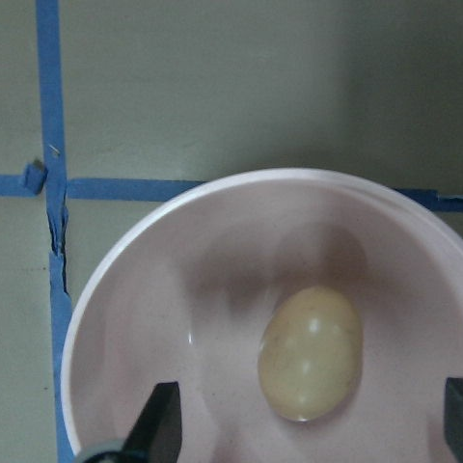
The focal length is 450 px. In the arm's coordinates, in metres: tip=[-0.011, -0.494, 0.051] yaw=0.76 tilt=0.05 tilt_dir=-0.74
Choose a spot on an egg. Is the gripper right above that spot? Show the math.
Egg: pixel (309, 366)
Going straight down, the gripper lands at: (306, 372)
Gap right in the picture ≈ 0.001 m
Gap up in the picture ≈ 0.003 m
Picture right, in the arm's axes = (cos(yaw), sin(yaw)) = (cos(0.76), sin(0.76)) = (0.725, 0.689)
Picture up, in the arm's axes = (-sin(yaw), cos(yaw)) = (-0.689, 0.725)
Move = gap right × picture right + gap up × picture up = 0.001 × (0.725, 0.689) + 0.003 × (-0.689, 0.725) = (-0.001, 0.003) m
Goal = tip + move = (-0.011, -0.494) + (-0.001, 0.003) = (-0.012, -0.491) m
Length of the move = √((-0.001)² + 0.003²) = 0.003 m
Lined up (within 0.02 m)? 0.003 < 0.02, so yes
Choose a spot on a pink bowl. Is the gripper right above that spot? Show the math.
Pink bowl: pixel (177, 306)
Going straight down, the gripper lands at: (306, 372)
Gap right in the picture ≈ -0.056 m
Gap up in the picture ≈ 0.020 m
Picture right, in the arm's axes = (cos(yaw), sin(yaw)) = (cos(0.76), sin(0.76)) = (0.725, 0.689)
Picture up, in the arm's axes = (-sin(yaw), cos(yaw)) = (-0.689, 0.725)
Move = gap right × picture right + gap up × picture up = -0.056 × (0.725, 0.689) + 0.020 × (-0.689, 0.725) = (-0.054, -0.024) m
Goal = tip + move = (-0.011, -0.494) + (-0.054, -0.024) = (-0.065, -0.518) m
Length of the move = √((-0.054)² + (-0.024)²) = 0.059 m
Lined up (within 0.02 m)? 0.059 ≥ 0.02, so no
